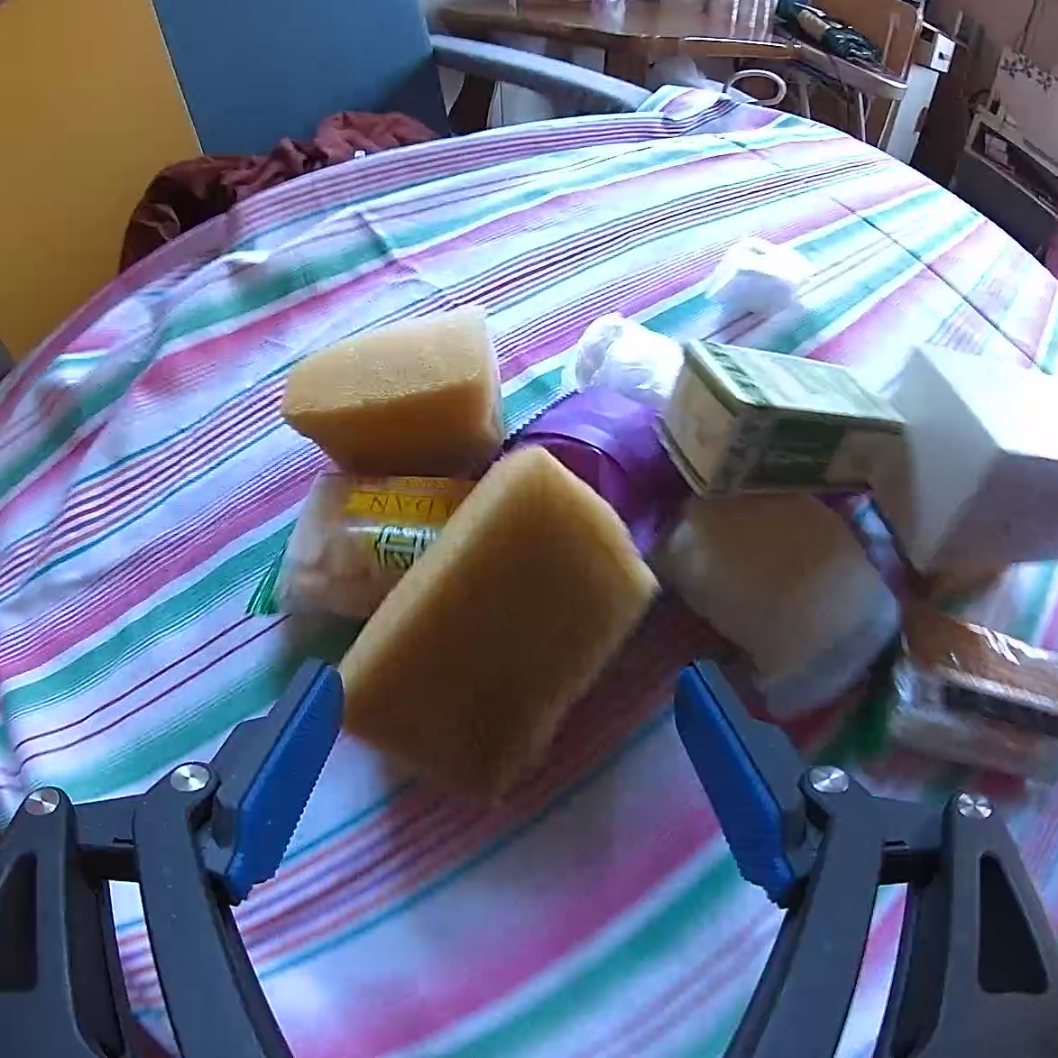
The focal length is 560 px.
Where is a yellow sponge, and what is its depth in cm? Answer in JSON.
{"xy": [466, 668], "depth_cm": 12.1}
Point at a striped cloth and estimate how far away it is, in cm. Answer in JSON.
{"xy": [46, 611], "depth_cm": 17.1}
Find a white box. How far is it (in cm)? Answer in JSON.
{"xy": [978, 428], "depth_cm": 10.6}
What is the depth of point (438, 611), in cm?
11.8
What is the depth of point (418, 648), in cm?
12.0
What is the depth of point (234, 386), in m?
0.23
